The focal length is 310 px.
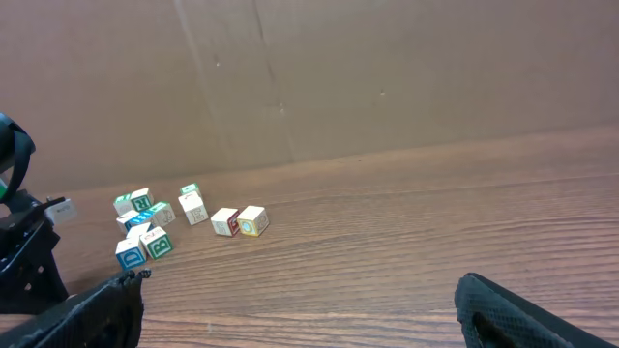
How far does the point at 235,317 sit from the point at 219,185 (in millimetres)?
352

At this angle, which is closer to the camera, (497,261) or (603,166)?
(497,261)

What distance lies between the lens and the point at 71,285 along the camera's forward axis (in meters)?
0.427

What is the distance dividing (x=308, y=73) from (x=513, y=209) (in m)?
0.385

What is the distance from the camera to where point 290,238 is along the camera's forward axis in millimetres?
424

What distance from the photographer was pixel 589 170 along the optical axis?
42.1 cm

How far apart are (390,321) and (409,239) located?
117 millimetres

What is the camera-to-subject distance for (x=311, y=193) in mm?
522

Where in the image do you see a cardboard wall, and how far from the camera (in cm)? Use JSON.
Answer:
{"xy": [388, 67], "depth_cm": 54.3}

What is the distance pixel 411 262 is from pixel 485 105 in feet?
1.185

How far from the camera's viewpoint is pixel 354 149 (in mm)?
624

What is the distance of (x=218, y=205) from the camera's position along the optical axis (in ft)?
1.809

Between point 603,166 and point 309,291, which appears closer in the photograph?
point 309,291

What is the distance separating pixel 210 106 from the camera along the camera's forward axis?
24.82 inches

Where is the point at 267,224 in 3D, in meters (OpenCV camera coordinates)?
(-0.058, 0.076, 0.461)

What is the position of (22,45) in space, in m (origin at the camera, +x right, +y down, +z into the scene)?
(-0.584, -0.261, 0.640)

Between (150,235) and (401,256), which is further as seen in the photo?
(150,235)

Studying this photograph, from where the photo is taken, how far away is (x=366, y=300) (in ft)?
1.012
